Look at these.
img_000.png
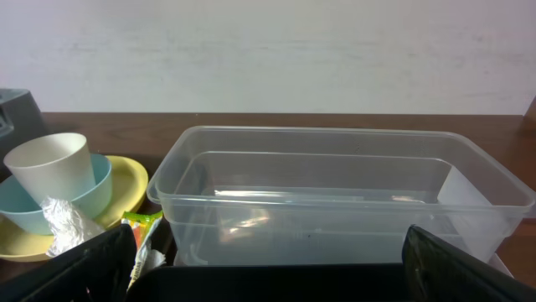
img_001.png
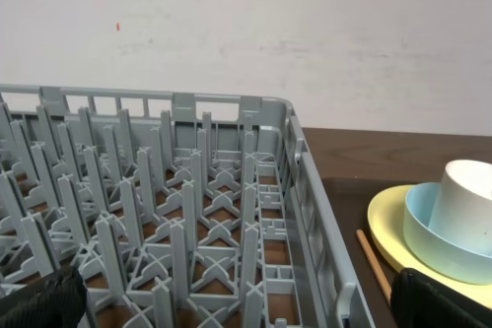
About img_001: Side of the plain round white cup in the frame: right.
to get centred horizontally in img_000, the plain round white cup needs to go right.
